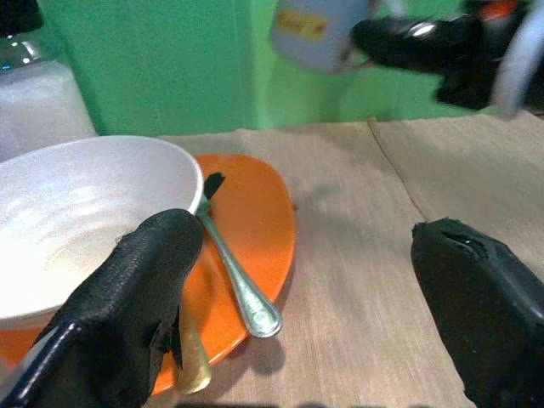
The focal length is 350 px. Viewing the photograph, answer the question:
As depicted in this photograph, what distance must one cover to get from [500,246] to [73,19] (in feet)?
1.31

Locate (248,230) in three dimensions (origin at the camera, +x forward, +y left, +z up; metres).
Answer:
(0.273, 0.020, -0.020)

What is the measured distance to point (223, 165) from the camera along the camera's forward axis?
34.4cm

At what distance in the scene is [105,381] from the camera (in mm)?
62

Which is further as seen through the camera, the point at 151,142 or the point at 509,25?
the point at 151,142

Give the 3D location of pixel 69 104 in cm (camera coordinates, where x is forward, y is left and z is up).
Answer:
(32.5, 19.4, 9.5)

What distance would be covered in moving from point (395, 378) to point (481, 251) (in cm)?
15.3

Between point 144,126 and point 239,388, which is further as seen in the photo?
point 144,126

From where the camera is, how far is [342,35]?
7.79 inches

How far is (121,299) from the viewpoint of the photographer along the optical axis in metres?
0.06

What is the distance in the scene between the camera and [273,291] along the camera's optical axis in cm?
21.8

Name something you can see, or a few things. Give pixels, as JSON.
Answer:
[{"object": "dark-handled utensil", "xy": [211, 182]}]

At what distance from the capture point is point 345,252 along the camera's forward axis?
0.887ft

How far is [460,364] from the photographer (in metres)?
0.08

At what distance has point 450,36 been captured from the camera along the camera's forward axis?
16.4 cm

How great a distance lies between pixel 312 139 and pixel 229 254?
21.7 centimetres

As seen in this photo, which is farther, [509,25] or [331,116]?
[331,116]

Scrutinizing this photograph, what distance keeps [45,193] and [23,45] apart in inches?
5.12
